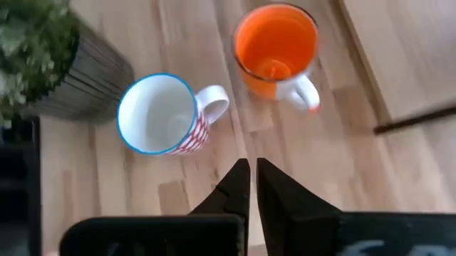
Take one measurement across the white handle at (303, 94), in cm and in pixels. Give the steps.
True size: about 3.1 cm
Opposite edges: (295, 86), (316, 107)
Size in pixels = sqrt((316 - 295)^2 + (107 - 86)^2) = 30 px
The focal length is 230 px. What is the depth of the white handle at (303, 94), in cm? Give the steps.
Depth = focal length * true size / size in pixels = 230 * 3.1 / 30 = 23.8 cm
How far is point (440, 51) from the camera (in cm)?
26.1
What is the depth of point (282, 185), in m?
0.076
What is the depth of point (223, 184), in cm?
7.7
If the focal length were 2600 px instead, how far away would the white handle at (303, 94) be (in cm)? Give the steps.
Depth = focal length * true size / size in pixels = 2600 * 3.1 / 30 = 268.7 cm
